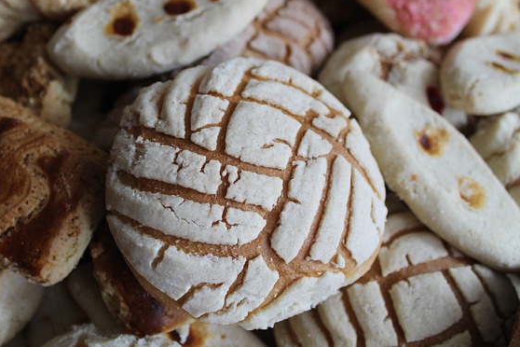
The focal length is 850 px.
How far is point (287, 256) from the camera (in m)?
0.269
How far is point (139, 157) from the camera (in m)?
0.278
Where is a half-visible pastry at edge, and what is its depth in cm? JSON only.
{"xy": [130, 293], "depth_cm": 29.6}
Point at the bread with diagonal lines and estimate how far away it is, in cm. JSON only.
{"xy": [243, 192], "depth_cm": 27.0}
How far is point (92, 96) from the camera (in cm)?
36.8
